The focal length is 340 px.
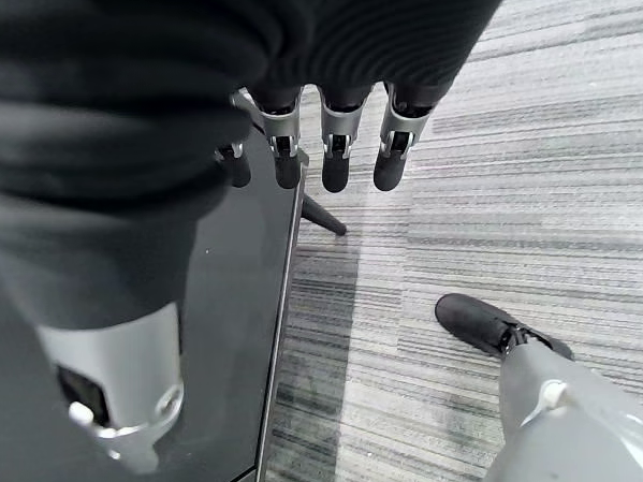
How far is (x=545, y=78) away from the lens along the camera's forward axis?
0.564 metres

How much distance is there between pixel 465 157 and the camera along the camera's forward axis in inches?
23.17

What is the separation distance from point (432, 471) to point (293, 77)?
59.0 cm

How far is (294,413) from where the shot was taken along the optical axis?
0.607 m

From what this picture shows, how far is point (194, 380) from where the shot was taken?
0.946 feet

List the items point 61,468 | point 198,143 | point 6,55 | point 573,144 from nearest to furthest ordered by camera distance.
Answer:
point 6,55 < point 198,143 < point 61,468 < point 573,144

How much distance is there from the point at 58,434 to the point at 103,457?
0.040 meters

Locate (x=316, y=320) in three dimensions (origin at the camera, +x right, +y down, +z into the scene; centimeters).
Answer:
(-1.0, 15.1, 63.4)

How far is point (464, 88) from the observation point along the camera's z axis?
61.8 cm

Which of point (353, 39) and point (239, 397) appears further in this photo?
point (239, 397)

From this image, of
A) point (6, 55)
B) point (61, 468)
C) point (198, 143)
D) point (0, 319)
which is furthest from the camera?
point (61, 468)

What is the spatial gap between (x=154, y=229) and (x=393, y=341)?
0.549 m

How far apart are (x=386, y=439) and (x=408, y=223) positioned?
1.177 feet

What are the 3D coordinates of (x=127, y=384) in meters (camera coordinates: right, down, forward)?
(-0.041, 0.030, 0.069)

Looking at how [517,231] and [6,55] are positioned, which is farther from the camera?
[517,231]

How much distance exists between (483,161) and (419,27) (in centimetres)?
56.7

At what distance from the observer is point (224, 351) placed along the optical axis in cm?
32.1

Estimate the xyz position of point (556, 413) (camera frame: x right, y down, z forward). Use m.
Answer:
(0.129, 0.095, 0.185)

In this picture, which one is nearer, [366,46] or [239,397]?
[366,46]

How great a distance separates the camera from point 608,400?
0.191 m

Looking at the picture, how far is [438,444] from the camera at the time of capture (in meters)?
0.500

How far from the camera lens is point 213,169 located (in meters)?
0.074

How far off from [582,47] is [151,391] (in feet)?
2.391
